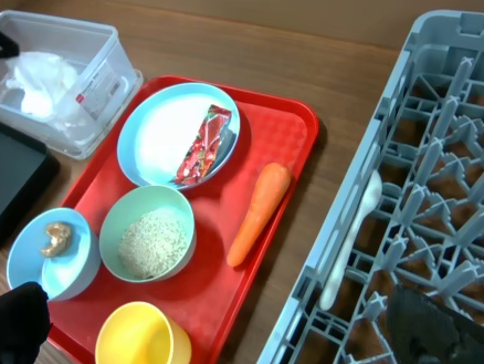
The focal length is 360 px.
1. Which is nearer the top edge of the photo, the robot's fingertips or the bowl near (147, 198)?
the bowl near (147, 198)
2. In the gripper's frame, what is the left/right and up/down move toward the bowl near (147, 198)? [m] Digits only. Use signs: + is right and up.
(-0.089, -0.150)
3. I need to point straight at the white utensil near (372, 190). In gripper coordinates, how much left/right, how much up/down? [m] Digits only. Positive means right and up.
(0.162, -0.104)
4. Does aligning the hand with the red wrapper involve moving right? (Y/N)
N
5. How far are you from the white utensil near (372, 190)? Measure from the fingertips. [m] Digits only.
0.323
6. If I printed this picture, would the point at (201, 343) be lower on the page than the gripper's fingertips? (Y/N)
Y
